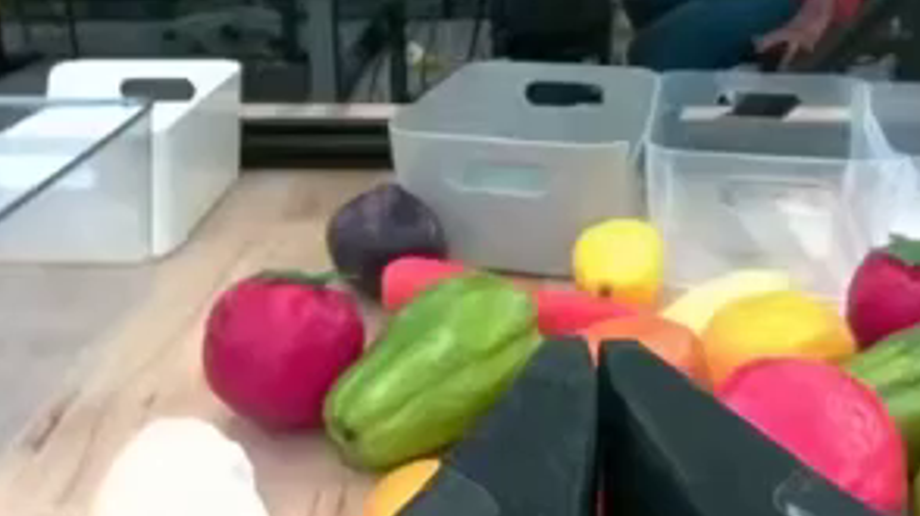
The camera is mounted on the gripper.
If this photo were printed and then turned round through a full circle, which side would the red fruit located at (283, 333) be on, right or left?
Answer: left
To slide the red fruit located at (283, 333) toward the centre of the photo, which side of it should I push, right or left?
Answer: left
